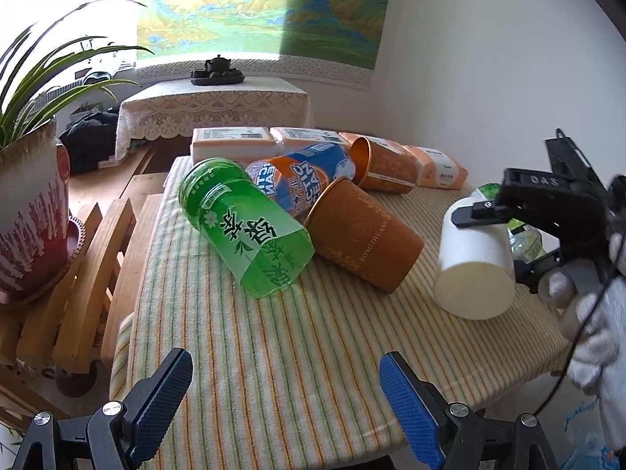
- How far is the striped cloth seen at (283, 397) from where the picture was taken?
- 15 centimetres.
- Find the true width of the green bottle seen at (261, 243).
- 5 centimetres.
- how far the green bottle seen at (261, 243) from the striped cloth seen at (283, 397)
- 9 centimetres.
